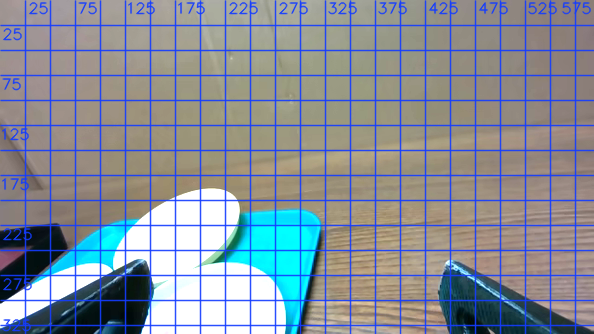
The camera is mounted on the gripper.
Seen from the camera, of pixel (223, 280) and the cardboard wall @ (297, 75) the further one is the cardboard wall @ (297, 75).
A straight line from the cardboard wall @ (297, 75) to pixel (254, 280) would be 399 mm long.
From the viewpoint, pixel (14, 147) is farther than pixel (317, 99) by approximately 259 mm.
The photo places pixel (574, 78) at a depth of 482 mm.
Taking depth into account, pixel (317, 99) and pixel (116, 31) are 451 mm apart.
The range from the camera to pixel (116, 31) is 632 mm.
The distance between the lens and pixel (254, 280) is 329 mm.
